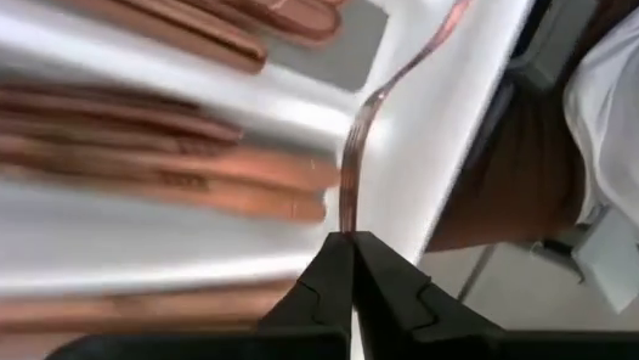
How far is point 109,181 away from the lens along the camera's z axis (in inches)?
4.87

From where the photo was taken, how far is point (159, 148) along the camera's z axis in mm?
127

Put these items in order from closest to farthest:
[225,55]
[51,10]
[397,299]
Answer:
1. [397,299]
2. [51,10]
3. [225,55]

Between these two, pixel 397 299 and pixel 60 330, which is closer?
pixel 397 299

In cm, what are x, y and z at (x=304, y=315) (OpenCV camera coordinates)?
(-0.2, 2.2, 6.3)

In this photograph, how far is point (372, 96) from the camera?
170mm

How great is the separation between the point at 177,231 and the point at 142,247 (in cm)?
1.3

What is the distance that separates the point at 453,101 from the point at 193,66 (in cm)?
11.4

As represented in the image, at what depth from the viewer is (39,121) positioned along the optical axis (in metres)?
0.110

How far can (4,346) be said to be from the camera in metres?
0.119

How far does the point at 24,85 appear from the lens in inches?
4.30

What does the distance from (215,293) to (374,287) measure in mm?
89

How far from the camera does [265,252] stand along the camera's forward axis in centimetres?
15.8

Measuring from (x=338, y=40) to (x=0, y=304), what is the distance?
0.143m

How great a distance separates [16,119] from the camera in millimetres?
107

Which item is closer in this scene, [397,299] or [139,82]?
[397,299]

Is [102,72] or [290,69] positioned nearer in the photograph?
[102,72]

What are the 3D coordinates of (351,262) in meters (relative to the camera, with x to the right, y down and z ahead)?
(0.007, 0.018, 0.087)

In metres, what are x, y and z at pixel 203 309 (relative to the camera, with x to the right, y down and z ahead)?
(-0.044, 0.049, 0.148)

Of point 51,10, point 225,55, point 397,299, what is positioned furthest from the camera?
point 225,55

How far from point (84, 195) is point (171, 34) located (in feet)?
0.188

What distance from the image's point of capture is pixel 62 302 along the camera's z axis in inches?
4.90
